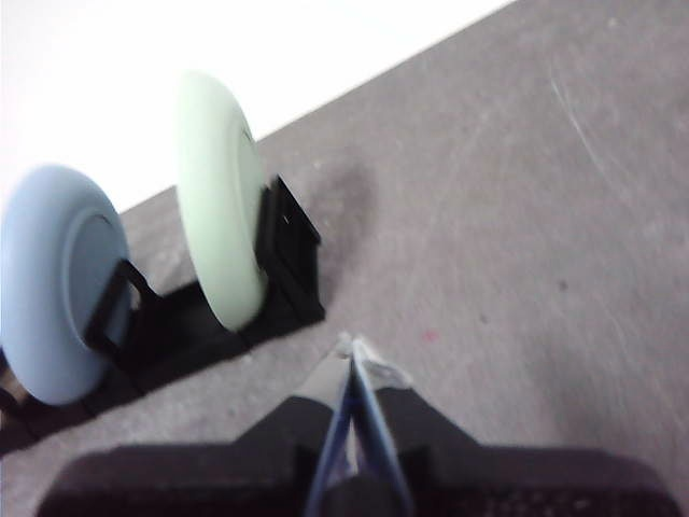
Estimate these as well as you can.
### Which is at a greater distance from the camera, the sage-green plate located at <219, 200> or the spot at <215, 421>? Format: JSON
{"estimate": "spot at <215, 421>"}

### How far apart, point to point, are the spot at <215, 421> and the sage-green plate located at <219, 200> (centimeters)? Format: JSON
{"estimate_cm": 17.0}

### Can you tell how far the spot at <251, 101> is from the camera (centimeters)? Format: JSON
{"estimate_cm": 75.9}

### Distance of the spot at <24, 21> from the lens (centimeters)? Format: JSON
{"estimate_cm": 66.6}

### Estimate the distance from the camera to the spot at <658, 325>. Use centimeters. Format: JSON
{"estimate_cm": 26.0}

